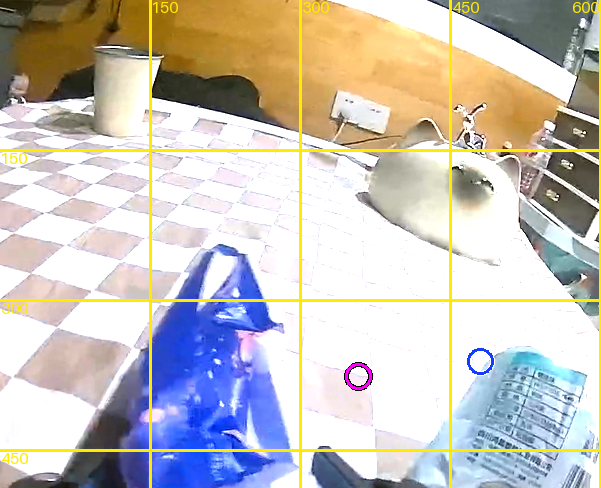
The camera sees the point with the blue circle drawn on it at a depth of 11.7 inches.
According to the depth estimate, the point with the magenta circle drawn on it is 9.4 inches from the camera.
